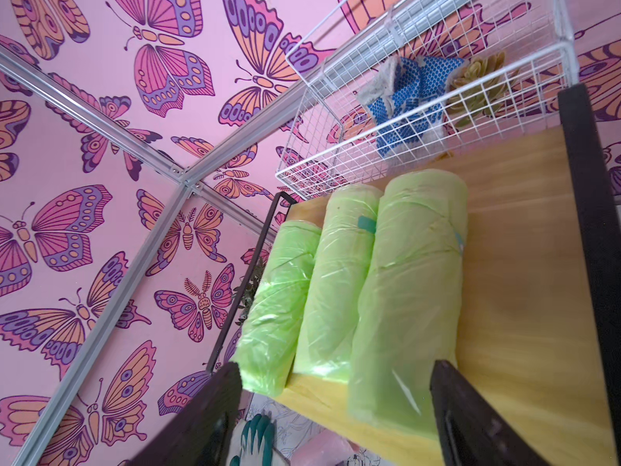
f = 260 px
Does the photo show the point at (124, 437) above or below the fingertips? below
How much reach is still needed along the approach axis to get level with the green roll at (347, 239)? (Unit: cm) 10.0
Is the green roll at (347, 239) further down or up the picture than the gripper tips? up
